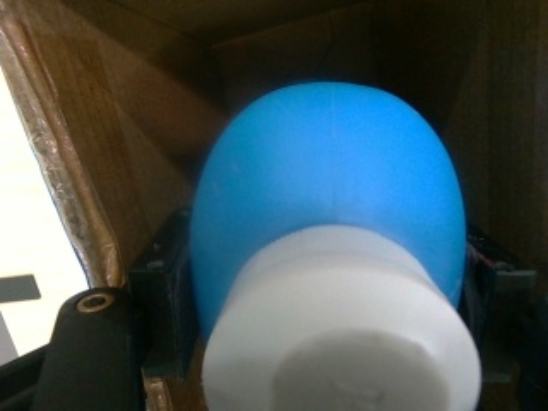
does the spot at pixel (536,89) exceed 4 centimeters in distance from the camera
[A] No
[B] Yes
[B] Yes
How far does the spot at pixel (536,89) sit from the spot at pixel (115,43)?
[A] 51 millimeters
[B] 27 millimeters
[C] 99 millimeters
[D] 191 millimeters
[C] 99 millimeters
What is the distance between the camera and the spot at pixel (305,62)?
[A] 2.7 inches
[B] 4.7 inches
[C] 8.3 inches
[C] 8.3 inches
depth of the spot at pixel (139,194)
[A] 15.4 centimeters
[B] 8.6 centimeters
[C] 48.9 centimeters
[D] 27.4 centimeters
[B] 8.6 centimeters
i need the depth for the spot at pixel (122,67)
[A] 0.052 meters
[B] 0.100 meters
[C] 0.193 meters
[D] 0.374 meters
[B] 0.100 meters
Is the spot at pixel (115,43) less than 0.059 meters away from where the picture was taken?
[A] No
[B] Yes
[A] No
